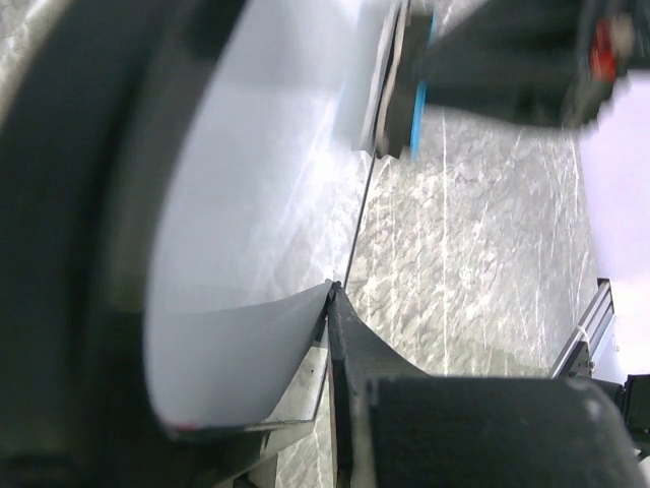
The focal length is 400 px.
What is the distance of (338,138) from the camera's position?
0.870 ft

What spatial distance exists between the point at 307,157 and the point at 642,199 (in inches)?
26.38

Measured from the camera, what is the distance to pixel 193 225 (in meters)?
0.191

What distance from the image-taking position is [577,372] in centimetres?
57.4

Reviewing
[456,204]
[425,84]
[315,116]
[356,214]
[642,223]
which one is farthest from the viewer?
[642,223]

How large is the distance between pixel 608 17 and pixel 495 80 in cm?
5.3

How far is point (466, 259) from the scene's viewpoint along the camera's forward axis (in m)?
0.391

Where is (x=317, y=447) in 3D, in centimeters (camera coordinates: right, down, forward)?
(-0.4, 13.2, 26.0)

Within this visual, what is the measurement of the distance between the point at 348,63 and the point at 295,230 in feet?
0.394

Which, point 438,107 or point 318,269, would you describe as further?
point 318,269

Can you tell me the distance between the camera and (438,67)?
0.199 meters

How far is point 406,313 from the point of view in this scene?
326mm

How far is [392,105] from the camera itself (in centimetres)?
21.7

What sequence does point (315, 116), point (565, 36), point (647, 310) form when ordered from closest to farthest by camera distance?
point (565, 36), point (315, 116), point (647, 310)

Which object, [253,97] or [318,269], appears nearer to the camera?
[253,97]

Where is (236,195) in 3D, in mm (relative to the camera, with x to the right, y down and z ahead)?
(-46, -27, 208)

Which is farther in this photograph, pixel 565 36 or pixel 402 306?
pixel 402 306

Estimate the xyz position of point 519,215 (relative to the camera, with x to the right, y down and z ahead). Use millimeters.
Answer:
(237, -38, 477)

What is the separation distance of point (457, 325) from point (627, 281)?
544mm

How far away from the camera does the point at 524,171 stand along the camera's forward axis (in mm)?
489

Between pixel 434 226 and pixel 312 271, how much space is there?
0.486 feet

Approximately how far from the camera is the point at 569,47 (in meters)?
0.173

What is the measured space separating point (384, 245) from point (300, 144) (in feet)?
0.360
